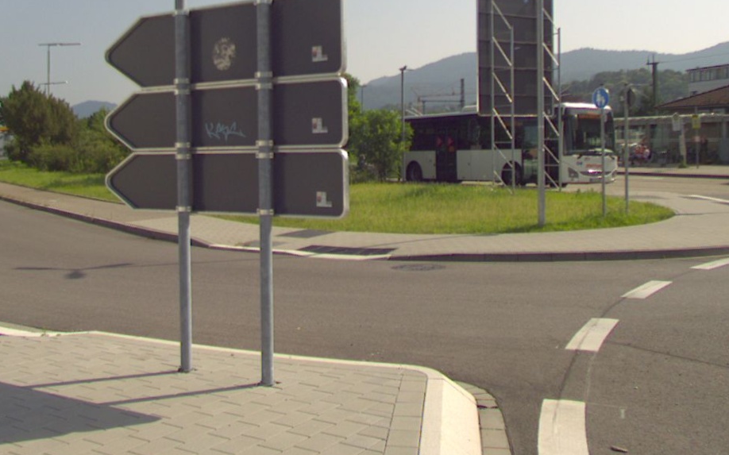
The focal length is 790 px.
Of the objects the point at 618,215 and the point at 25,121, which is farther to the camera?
the point at 25,121

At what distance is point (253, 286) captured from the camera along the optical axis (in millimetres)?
10991

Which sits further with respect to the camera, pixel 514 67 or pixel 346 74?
pixel 514 67

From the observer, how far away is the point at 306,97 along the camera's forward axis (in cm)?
478

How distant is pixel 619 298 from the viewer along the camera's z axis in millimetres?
9858

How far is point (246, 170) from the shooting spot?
16.4 ft

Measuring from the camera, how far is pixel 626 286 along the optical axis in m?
10.6

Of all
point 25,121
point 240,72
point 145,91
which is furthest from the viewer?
point 25,121

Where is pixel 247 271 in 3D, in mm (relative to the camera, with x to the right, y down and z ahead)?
(-1847, 674, 12345)

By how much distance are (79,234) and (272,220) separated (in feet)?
51.8

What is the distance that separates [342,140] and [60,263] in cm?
1034

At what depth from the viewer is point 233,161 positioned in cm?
502

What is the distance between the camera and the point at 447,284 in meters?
10.8

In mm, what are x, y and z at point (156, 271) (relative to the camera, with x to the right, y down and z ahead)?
(-3348, 686, 12569)

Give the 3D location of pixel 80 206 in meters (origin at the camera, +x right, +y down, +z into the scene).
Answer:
(-9.86, -0.69, 26.69)

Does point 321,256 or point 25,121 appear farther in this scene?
point 25,121

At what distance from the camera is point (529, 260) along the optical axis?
41.6 ft

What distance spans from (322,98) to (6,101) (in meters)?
74.7

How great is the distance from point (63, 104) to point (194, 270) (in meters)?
51.5

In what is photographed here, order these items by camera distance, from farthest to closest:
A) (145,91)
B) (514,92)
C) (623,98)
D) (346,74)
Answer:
(514,92) → (623,98) → (145,91) → (346,74)

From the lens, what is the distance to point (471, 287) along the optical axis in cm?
1058

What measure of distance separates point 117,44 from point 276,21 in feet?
4.52

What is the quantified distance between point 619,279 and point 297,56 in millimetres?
7605
